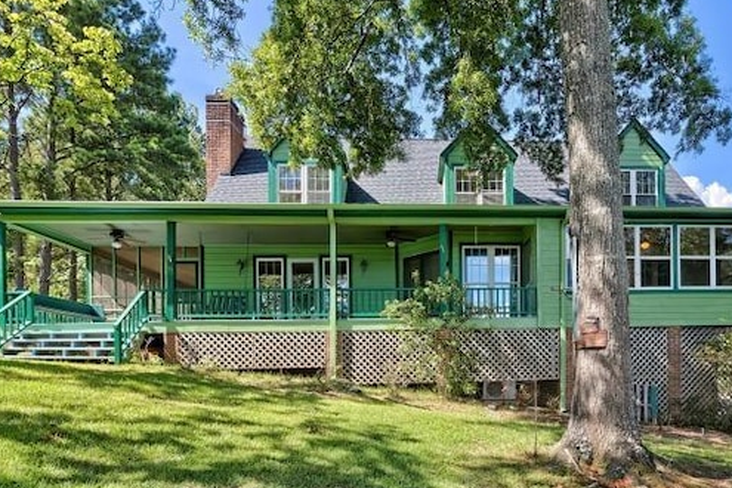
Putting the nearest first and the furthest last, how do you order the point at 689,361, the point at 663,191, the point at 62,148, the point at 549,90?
the point at 549,90 → the point at 689,361 → the point at 663,191 → the point at 62,148

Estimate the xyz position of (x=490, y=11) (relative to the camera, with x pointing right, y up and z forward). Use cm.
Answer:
(204, 381, 922)

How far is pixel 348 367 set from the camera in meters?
12.1

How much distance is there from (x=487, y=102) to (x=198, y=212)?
6.59 metres

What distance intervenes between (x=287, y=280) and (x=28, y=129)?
49.5ft

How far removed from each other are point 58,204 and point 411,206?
7.28m

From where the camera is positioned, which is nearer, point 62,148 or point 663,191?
point 663,191

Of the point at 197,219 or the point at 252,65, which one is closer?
the point at 252,65

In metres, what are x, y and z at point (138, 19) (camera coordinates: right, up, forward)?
(-8.23, 8.11, 21.11)

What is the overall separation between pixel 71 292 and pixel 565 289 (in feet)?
66.4

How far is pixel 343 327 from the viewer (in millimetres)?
12249

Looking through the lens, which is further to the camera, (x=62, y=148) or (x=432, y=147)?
(x=62, y=148)

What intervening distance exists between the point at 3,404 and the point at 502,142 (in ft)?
33.1

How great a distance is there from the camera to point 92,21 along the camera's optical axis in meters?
19.2

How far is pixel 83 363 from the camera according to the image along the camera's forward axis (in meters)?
11.4

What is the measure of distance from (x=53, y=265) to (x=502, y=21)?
27892 mm

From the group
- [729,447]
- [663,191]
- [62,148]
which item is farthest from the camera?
[62,148]

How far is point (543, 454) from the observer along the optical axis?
246 inches

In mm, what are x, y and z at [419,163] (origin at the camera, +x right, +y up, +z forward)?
(1597, 2389, 16740)

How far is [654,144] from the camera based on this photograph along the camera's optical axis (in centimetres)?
1497

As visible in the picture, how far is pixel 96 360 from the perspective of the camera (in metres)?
11.5

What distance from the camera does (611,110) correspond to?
5.89 meters

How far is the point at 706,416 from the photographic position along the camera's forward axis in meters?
11.7
